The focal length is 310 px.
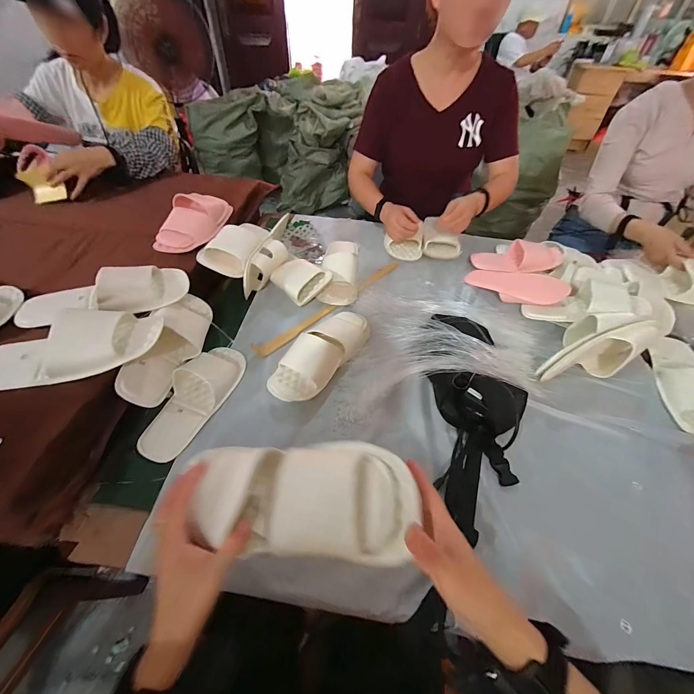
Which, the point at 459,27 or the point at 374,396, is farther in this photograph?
the point at 459,27

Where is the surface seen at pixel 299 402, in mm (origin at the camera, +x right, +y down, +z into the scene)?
(-87, 103, 569)

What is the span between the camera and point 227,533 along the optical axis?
0.288m

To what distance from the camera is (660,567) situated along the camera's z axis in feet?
1.427

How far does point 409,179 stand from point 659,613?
1.150m

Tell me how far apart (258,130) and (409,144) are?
5.302 ft

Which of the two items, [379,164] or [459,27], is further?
[379,164]

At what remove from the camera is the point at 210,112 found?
6.522ft

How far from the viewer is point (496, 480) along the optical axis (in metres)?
0.486

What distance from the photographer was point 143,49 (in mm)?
1580

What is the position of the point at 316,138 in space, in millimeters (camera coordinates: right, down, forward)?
(-206, -1400, 2065)

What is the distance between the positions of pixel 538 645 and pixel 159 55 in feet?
8.279

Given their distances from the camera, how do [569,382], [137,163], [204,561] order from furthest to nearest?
[137,163] → [569,382] → [204,561]

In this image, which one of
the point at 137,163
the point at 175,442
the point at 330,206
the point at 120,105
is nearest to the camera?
the point at 175,442

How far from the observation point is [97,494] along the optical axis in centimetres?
46.4

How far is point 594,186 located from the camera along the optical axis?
0.986 m

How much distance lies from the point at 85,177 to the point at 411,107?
91.1cm

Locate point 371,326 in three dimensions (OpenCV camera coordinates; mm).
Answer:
(55, -45, 677)

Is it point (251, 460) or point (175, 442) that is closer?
point (251, 460)

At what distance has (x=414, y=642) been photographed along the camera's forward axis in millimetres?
513

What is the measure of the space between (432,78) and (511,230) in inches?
42.33

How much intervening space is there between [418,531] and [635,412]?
0.591 m

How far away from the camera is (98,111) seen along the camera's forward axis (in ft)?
3.200
